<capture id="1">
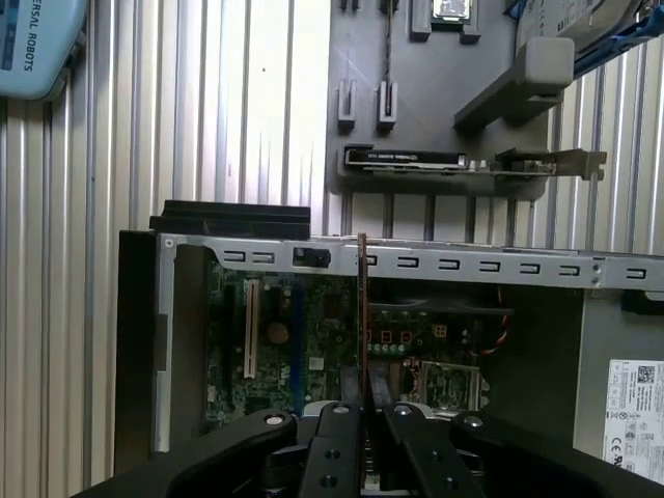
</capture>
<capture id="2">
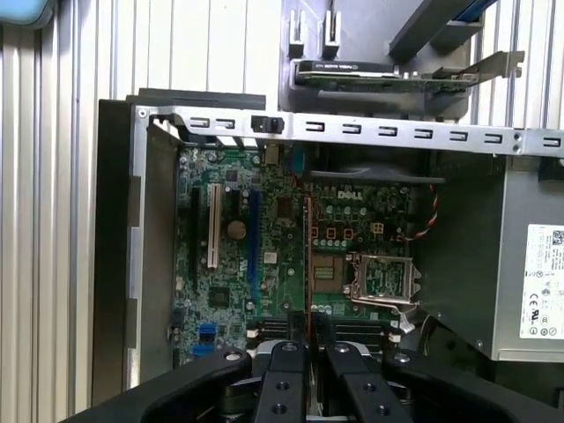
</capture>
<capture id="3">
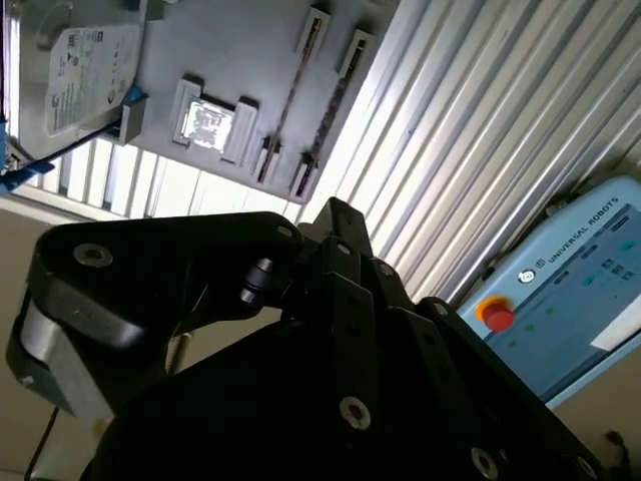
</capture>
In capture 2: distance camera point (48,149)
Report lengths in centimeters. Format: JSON {"result_cm": 36.9}
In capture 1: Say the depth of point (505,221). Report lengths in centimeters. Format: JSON {"result_cm": 39.1}
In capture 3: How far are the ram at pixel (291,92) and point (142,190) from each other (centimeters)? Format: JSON {"result_cm": 17.0}
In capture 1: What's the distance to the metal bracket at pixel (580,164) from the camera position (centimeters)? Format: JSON {"result_cm": 27.5}
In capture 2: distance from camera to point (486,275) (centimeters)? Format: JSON {"result_cm": 24.6}
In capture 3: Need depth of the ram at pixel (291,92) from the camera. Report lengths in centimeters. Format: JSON {"result_cm": 32.7}
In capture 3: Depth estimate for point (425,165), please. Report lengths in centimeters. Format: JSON {"result_cm": 37.1}
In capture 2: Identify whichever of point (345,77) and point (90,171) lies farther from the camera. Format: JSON {"result": "point (90,171)"}
